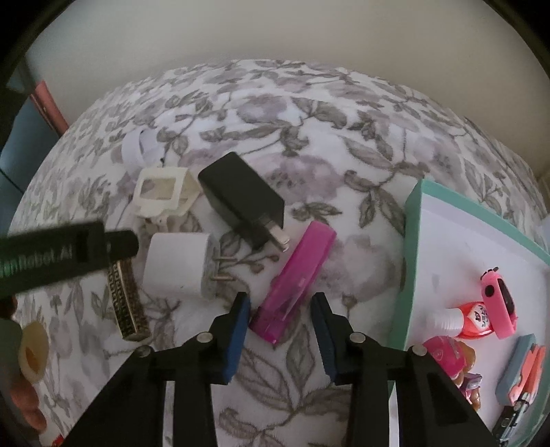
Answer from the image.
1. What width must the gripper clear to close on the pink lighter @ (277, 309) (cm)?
approximately 1.9 cm
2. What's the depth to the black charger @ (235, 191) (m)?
approximately 0.114 m
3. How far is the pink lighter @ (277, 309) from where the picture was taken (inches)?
approximately 4.6 in
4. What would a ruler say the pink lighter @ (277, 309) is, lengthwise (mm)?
approximately 78 mm
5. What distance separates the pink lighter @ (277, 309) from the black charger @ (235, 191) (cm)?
approximately 7.0 cm
